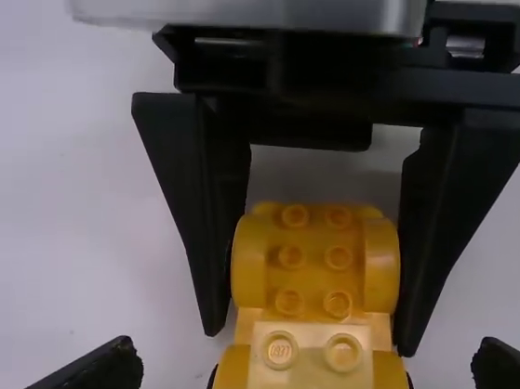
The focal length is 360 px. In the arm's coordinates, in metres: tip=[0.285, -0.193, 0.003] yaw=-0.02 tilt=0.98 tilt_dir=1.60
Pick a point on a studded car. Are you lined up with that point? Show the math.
Studded car: at (312, 354)
Going straight down, the gripper lands at: (304, 357)
Offset right in the image ≈ 0.002 m
Offset up in the image ≈ 0.001 m
Image right, in the arm's axes = (cos(yaw), sin(yaw)) = (cos(-0.02), sin(-0.02)) = (1.000, -0.020)
Image up, in the arm's axes = (-sin(yaw), cos(yaw)) = (0.020, 1.000)
Move = offset right × image right + offset up × image up = 0.002 × (1.000, -0.020) + 0.001 × (0.020, 1.000) = (0.002, 0.001) m
Goal = tip + move = (0.285, -0.193) + (0.002, 0.001) = (0.287, -0.192) m
Distance to move = √(0.002² + 0.001²) = 0.002 m
Lined up (within 0.02 m)? 0.002 < 0.02, so yes
